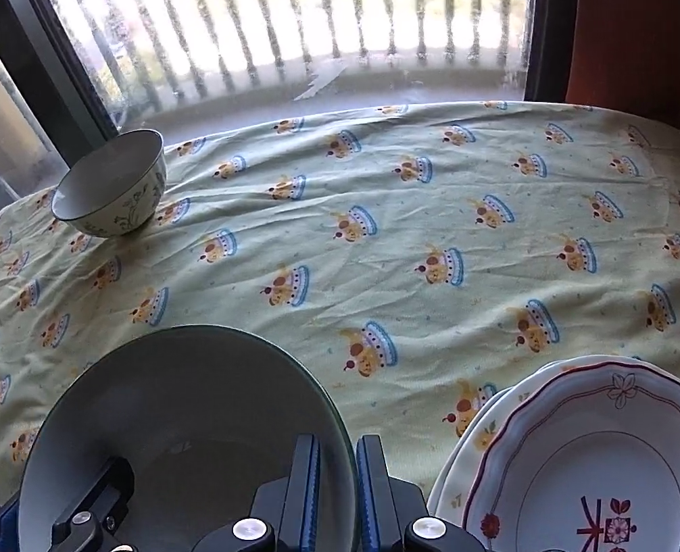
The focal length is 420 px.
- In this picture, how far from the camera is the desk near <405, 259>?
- Around 31.5 centimetres.
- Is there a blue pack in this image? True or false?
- False.
